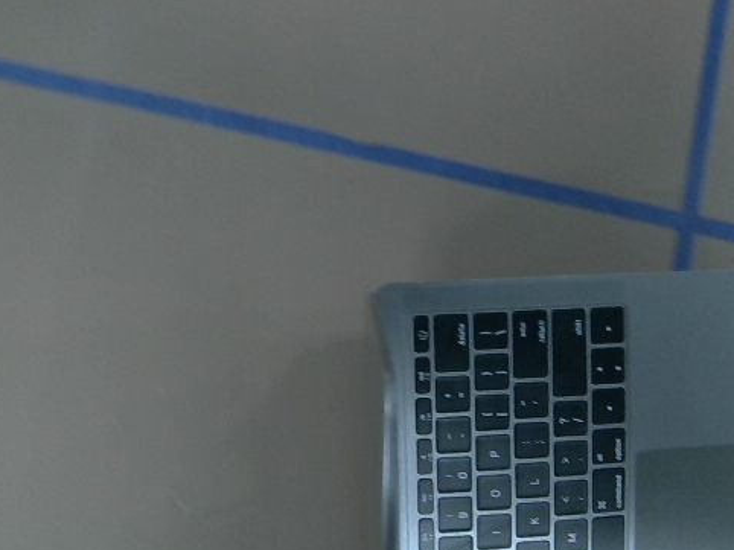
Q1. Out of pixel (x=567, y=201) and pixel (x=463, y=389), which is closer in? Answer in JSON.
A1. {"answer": "pixel (x=463, y=389)"}

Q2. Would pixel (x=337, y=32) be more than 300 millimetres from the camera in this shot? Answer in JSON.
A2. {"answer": true}

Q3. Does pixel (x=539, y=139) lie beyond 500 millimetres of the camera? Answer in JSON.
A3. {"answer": false}

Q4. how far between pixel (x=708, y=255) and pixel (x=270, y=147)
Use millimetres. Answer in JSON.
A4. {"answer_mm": 243}

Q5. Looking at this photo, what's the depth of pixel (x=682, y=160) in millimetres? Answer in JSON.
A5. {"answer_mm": 399}

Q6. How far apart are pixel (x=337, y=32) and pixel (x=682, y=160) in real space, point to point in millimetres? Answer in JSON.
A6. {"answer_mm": 201}

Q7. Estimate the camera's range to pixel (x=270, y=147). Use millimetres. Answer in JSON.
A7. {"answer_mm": 373}

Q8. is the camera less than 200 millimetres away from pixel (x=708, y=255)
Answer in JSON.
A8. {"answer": false}

